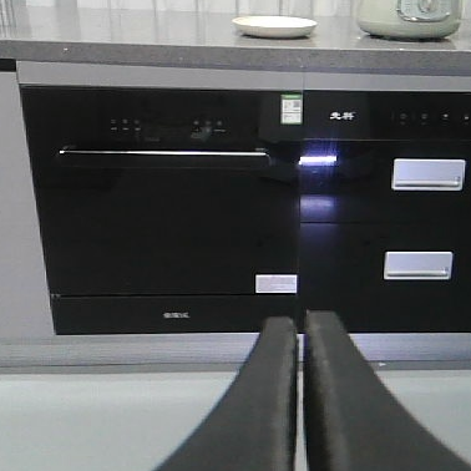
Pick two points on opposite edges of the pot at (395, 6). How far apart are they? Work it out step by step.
Real span ~ 22.8 cm
Edges: (359, 6), (461, 7)
Apparent span = sqrt((461 - 359)**2 + (7 - 6)**2) = 102 px
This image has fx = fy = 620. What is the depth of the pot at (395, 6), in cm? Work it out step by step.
Depth = focal length * real span / apparent span = 620 * 22.8 / 102 = 138.6 cm
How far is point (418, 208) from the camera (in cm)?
145.2
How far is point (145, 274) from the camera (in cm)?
146.5
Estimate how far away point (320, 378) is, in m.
0.095
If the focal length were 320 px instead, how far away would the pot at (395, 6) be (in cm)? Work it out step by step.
Depth = focal length * real span / apparent span = 320 * 22.8 / 102 = 71.5 cm
